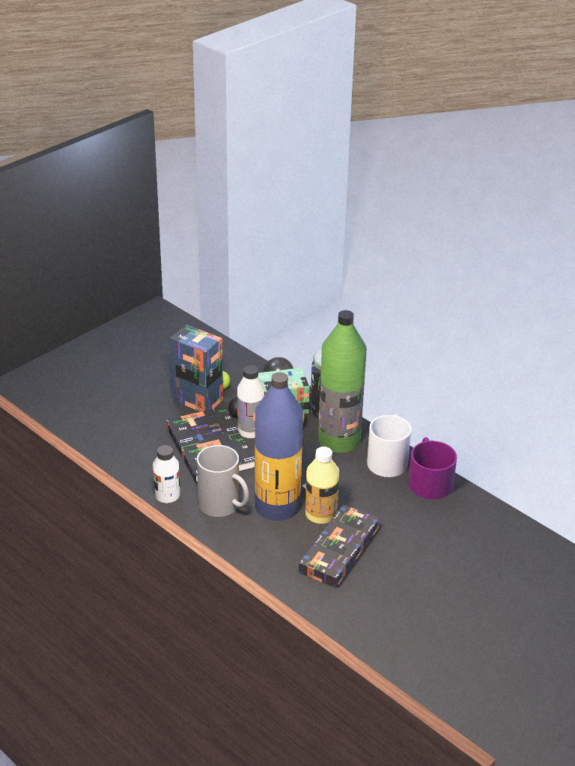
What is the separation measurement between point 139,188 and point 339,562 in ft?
3.34

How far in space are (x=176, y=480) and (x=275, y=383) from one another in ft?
1.05

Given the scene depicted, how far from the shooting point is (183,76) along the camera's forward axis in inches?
215.90

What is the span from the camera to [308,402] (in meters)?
2.68

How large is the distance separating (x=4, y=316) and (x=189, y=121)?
3.08 metres

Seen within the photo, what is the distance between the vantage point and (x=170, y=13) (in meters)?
5.30

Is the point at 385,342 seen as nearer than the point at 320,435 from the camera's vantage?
No

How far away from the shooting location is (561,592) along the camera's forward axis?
7.535 feet

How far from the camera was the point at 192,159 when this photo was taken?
5.49m

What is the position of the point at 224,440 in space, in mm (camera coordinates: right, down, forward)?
(-129, 118, 2587)

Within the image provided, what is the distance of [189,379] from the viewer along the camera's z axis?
2.66 metres

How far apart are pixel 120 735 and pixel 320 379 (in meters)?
0.81

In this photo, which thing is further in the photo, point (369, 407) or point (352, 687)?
point (369, 407)

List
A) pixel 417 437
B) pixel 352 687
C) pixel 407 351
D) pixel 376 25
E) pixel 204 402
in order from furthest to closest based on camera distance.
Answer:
pixel 376 25 > pixel 407 351 > pixel 417 437 > pixel 204 402 > pixel 352 687

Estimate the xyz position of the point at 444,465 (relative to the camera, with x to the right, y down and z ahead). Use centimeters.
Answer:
(31.2, 16.5, 253.6)

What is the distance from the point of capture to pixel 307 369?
4303 mm

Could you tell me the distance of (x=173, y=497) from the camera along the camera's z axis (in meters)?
2.46
